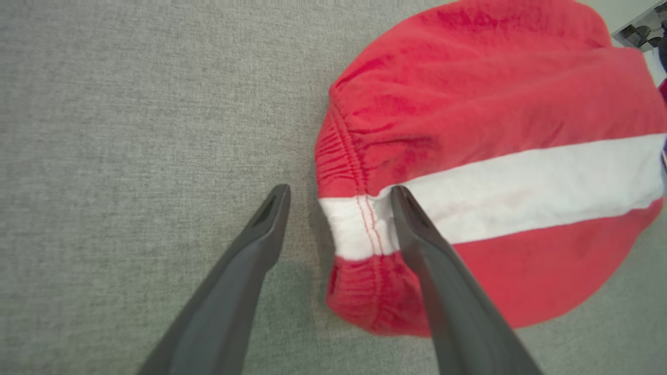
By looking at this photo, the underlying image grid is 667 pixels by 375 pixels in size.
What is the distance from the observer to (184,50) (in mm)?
121

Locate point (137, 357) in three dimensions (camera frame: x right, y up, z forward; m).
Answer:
(-0.068, -0.063, 0.084)

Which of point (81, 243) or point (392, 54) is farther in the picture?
point (392, 54)

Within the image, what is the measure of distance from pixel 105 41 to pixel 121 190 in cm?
7.3

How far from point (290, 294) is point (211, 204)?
50 millimetres

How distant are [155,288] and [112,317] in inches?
0.61

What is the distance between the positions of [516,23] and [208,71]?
184 mm

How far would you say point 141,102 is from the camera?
108mm

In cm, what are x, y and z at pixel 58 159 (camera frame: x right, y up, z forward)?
(-10.5, 0.7, 9.2)

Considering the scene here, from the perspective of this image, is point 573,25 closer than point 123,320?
No

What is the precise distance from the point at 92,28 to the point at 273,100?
89 millimetres

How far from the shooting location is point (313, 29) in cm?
15.2

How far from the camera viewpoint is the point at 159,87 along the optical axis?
112 mm

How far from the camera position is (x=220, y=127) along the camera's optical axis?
0.115 meters

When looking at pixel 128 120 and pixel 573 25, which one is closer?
pixel 128 120

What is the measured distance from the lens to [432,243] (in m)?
0.075

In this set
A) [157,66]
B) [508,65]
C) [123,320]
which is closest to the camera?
[123,320]

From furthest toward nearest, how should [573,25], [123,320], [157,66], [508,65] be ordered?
[573,25] > [508,65] > [157,66] > [123,320]

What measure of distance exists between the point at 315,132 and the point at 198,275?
3.19 inches

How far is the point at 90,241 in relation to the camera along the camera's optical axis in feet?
0.289

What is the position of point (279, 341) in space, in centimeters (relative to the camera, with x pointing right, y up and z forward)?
(-2.1, -6.5, 9.9)

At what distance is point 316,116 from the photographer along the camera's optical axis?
0.431 ft

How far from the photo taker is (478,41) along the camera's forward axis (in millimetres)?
148
